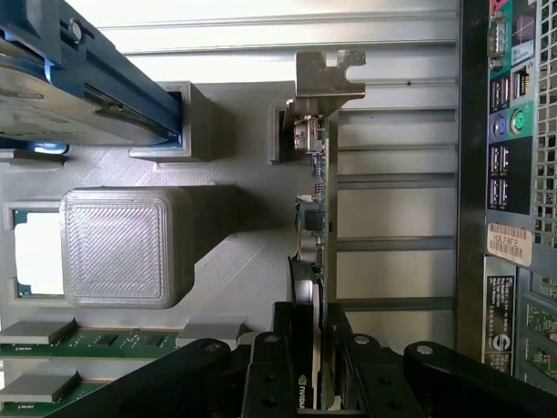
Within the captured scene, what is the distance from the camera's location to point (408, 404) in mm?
73

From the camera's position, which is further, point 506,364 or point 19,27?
point 506,364

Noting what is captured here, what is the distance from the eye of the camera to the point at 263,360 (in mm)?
94

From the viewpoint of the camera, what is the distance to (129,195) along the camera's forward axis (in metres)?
0.08

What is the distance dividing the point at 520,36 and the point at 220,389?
203mm

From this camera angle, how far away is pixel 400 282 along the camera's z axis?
22.8 centimetres

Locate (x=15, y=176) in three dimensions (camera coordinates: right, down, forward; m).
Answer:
(-0.167, -0.021, 0.225)

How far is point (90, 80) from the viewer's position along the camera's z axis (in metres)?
0.10

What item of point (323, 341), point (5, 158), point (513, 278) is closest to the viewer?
point (323, 341)

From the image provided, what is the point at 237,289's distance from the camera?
225 millimetres

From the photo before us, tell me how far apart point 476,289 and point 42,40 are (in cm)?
23.0

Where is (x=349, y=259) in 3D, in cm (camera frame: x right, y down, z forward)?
(4.5, 3.3, 22.8)

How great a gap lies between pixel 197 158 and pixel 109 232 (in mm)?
117

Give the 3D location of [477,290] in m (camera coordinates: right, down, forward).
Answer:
(0.118, 0.048, 0.210)

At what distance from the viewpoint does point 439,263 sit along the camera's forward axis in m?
0.23

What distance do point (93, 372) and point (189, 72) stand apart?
0.20 m

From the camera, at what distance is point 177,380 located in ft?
0.28

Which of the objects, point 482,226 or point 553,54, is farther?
point 482,226

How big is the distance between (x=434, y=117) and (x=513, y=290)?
0.11 meters

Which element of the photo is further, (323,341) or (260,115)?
(260,115)

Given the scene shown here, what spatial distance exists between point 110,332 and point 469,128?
249mm

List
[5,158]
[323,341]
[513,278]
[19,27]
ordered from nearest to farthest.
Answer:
[19,27] → [323,341] → [5,158] → [513,278]

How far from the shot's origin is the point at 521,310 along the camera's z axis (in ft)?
0.67
